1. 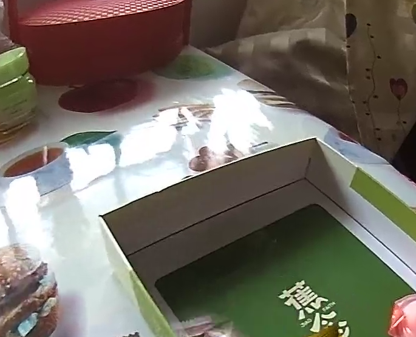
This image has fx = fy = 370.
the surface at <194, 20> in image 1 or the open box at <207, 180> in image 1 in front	The open box at <207, 180> in image 1.
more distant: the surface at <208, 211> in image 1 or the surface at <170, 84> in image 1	The surface at <170, 84> in image 1.
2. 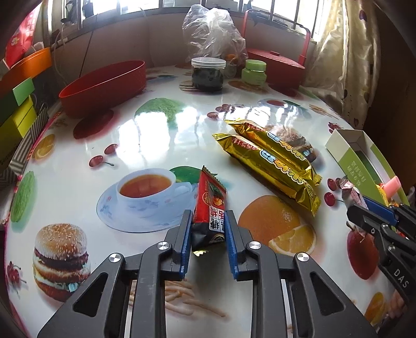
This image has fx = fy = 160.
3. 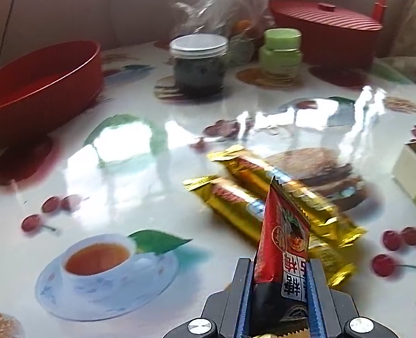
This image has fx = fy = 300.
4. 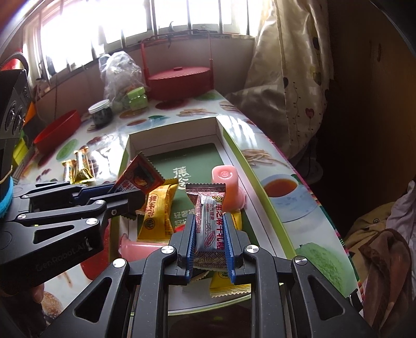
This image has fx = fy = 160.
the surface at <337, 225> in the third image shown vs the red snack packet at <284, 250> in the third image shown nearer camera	The red snack packet at <284, 250> in the third image shown.
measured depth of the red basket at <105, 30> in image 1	0.367 metres.
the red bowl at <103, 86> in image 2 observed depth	0.201 metres.
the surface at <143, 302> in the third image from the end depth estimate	0.041 metres.
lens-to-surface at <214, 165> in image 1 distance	0.272 metres.
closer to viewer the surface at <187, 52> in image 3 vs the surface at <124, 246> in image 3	The surface at <124, 246> in image 3.
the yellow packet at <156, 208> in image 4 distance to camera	0.153 metres.
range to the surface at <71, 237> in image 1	0.214 metres.
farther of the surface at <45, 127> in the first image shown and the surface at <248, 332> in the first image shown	The surface at <45, 127> in the first image shown.
